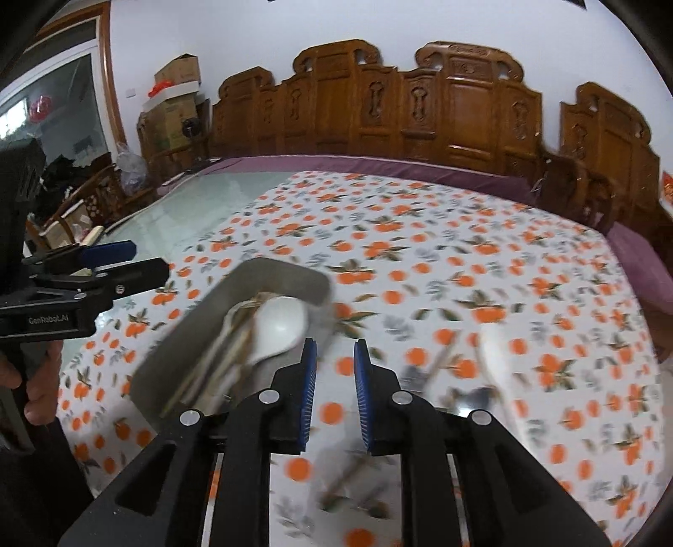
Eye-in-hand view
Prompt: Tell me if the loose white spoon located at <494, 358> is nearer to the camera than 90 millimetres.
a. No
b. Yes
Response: a

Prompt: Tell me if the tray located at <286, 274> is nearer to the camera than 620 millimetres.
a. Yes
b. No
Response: a

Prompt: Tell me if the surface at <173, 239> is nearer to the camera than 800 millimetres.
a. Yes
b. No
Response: a

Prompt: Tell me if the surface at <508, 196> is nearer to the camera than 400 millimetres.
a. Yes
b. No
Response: b

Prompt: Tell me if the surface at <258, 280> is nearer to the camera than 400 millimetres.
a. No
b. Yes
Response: b

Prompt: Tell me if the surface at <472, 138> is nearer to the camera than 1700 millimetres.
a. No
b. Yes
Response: b

